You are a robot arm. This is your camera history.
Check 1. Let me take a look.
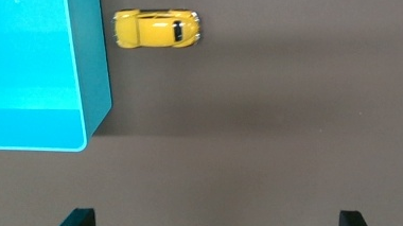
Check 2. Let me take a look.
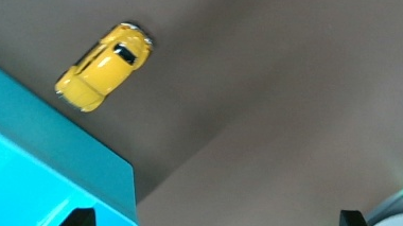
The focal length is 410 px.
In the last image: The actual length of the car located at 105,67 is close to 10.7 cm.
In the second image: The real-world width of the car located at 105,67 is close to 4.5 cm.
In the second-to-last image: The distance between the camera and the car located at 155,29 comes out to 50.0 cm.
